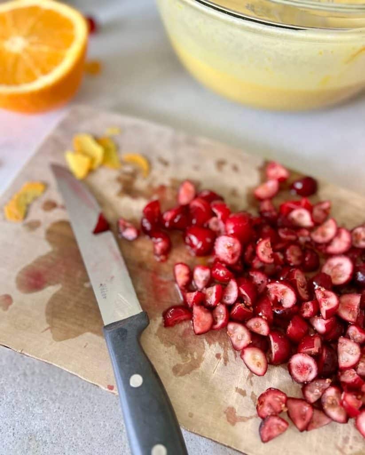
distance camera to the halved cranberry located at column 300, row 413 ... 27.9 cm
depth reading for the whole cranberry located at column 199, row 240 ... 31.5 cm
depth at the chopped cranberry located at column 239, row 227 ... 30.9 cm
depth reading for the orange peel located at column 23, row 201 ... 33.3 cm
